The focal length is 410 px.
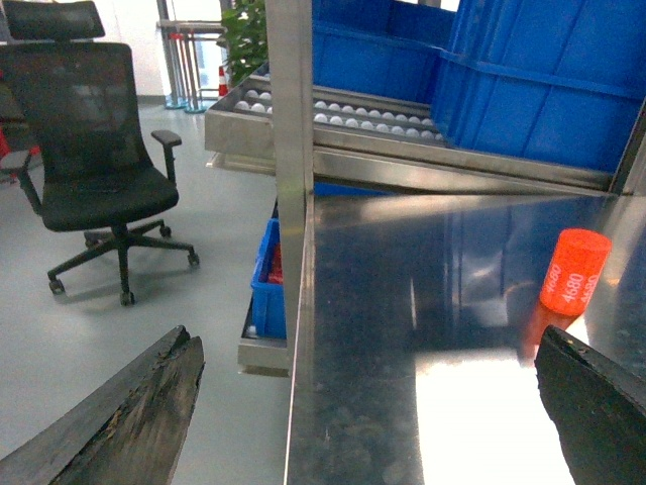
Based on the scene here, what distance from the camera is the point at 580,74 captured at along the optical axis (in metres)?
0.719

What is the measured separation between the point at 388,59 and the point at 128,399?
1.238 meters

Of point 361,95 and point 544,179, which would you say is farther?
point 361,95

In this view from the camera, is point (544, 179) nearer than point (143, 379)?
No

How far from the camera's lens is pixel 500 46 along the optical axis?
2.310 ft

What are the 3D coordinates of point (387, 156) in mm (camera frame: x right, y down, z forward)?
(105, -175, 750)

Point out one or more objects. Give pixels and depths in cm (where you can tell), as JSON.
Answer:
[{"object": "black office chair", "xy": [92, 152]}, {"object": "capacitor", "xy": [575, 271], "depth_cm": 41.2}]

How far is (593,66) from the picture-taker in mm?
711

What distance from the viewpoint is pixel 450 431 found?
0.306 m

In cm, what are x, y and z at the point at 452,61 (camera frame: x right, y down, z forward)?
(27.4, -42.5, 90.3)

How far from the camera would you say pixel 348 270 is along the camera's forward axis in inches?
20.03

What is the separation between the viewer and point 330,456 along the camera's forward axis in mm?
284

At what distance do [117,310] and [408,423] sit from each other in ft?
5.583

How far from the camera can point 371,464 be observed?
0.280 meters

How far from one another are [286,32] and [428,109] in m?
0.686

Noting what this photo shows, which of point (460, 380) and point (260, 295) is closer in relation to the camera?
point (460, 380)

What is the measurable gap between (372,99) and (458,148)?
453 mm

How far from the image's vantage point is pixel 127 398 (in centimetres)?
7.1
